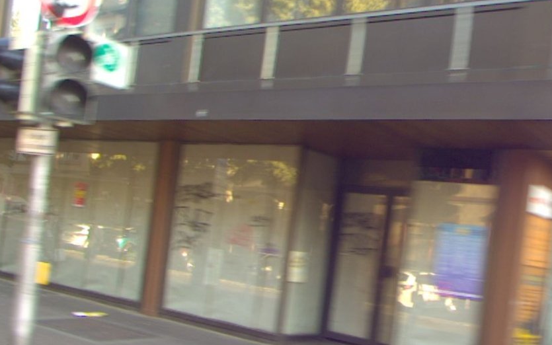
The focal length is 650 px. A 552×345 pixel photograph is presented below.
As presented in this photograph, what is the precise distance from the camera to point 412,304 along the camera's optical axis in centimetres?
775

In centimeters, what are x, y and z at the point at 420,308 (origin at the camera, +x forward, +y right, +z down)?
(769, 173, 158)

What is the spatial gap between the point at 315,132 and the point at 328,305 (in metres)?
2.93

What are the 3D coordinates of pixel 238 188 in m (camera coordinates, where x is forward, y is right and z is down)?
(10.05, -0.52, 0.23)

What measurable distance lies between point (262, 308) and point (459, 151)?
3.63 metres

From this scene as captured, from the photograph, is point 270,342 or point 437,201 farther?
point 270,342

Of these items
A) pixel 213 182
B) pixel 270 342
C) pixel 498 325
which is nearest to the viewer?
pixel 498 325

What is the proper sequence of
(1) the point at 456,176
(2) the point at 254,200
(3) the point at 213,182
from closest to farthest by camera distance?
(1) the point at 456,176, (2) the point at 254,200, (3) the point at 213,182

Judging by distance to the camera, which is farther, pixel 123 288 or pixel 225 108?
pixel 123 288

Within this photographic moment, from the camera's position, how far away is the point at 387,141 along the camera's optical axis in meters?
7.95

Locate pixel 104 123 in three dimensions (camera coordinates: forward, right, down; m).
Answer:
(10.39, -2.44, -0.64)

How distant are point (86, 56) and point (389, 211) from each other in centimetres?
453

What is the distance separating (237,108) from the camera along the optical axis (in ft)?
27.1

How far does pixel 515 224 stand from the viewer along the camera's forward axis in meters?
7.00

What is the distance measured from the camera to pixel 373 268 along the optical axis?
9.43 metres

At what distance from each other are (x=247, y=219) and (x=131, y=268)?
274 centimetres

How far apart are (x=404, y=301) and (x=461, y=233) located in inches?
43.1

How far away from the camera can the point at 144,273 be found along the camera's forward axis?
11159mm

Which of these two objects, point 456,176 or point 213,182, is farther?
point 213,182

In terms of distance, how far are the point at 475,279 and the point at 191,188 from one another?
5141 millimetres

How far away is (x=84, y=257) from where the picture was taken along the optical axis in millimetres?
12379

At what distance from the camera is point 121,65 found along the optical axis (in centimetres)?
721

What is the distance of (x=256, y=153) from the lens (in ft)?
32.6
